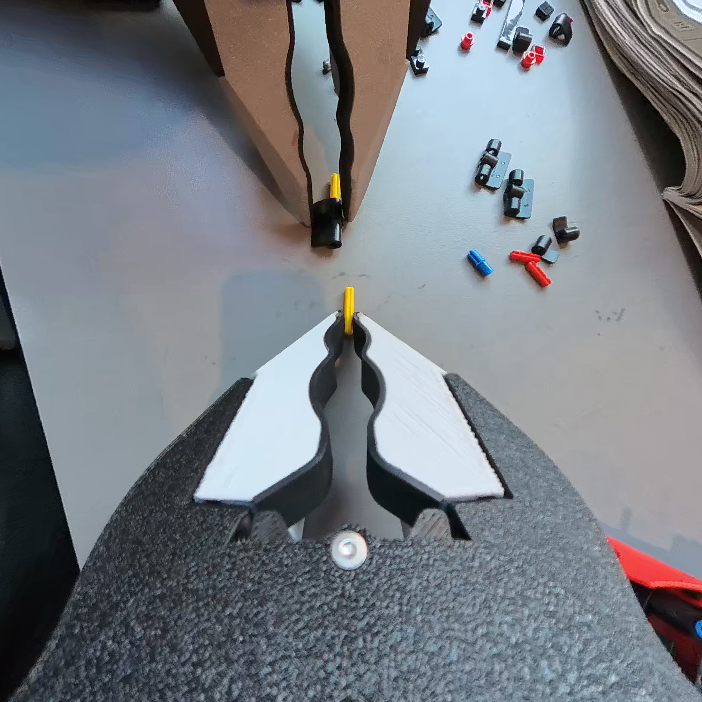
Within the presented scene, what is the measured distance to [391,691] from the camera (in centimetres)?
3.9

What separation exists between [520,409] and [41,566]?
0.214 m

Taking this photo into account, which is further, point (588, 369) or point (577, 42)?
point (577, 42)

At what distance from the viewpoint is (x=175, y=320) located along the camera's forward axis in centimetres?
14.7

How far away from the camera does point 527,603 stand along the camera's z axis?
0.046m

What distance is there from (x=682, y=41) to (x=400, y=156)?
6.29 inches

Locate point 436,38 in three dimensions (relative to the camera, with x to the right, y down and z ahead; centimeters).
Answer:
(5.1, -18.5, 18.4)

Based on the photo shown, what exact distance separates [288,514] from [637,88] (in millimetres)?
304

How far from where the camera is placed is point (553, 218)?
0.570ft

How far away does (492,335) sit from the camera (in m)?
0.164

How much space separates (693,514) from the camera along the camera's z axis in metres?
0.162

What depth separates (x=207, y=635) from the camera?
4.3 cm

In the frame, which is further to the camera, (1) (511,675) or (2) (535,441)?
(2) (535,441)

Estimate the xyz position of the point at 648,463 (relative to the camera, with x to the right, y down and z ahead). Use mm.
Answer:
(153, 57, 163)

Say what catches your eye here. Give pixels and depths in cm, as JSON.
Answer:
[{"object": "connector", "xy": [326, 223], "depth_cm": 15.4}]

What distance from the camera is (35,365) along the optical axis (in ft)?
0.451

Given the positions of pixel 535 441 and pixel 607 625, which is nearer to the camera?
pixel 607 625

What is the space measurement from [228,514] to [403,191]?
16.7 centimetres
